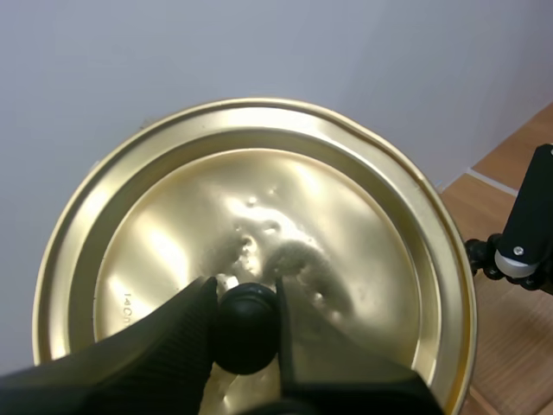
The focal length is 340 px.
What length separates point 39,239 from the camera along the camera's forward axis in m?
0.30

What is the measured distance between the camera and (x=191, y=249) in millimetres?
142

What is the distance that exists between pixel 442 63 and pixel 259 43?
28.0 cm

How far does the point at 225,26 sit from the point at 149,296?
248 millimetres

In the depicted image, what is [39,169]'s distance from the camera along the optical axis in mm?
276

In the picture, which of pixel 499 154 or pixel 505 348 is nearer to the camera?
pixel 505 348

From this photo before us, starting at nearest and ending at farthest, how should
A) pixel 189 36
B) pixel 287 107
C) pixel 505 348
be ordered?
pixel 287 107, pixel 189 36, pixel 505 348

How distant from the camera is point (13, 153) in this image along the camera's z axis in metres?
0.26

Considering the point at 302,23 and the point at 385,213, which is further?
the point at 302,23

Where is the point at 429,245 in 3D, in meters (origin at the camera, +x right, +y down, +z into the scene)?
(0.057, 0.015, 0.131)

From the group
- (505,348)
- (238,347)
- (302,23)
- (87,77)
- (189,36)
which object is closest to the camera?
(238,347)

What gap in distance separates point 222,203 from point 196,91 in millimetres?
204

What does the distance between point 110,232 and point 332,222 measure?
95 mm

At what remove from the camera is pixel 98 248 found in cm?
14.2

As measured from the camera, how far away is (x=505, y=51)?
50.6 cm

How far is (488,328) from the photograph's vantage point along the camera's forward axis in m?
0.44

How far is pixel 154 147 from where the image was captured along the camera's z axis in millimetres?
138

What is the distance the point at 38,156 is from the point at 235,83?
0.18m

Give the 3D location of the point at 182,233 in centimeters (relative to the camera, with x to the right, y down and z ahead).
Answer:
(-4.3, 1.1, 14.3)

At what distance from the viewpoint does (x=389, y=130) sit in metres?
0.47

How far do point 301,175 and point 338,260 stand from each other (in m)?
0.04

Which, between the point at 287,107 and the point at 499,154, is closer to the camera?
the point at 287,107

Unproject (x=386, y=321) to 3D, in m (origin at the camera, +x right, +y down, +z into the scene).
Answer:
(0.043, 0.047, 0.137)
